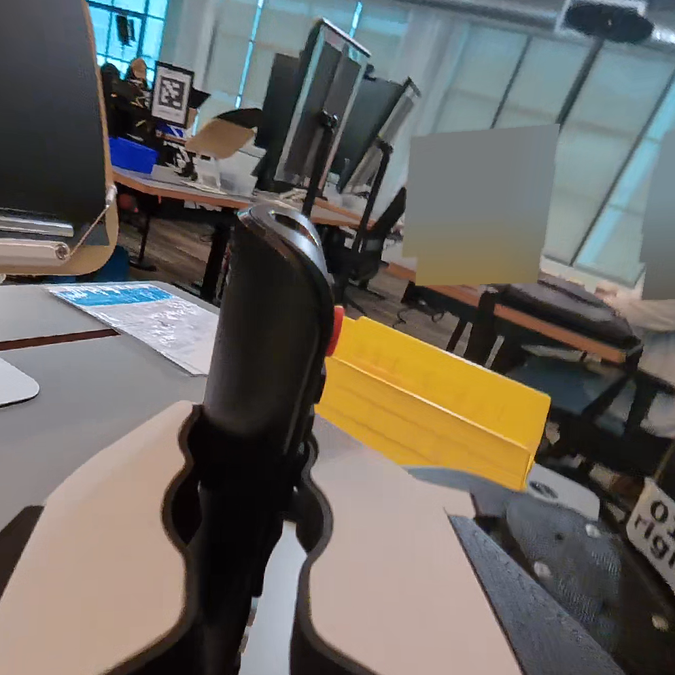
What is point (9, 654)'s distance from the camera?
0.057 meters

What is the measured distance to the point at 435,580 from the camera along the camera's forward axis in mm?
77

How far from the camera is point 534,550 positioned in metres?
0.200

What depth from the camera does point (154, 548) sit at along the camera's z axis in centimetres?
7.7

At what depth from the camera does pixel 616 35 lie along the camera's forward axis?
325.4cm

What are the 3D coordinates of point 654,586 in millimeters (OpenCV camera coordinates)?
(115, 96, 205)

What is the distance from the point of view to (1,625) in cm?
6.0

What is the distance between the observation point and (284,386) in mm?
98

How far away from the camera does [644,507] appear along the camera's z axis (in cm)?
21.1

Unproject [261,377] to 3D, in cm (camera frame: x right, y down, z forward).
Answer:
(-1.4, 0.9, 9.8)

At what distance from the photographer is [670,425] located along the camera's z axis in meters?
1.978
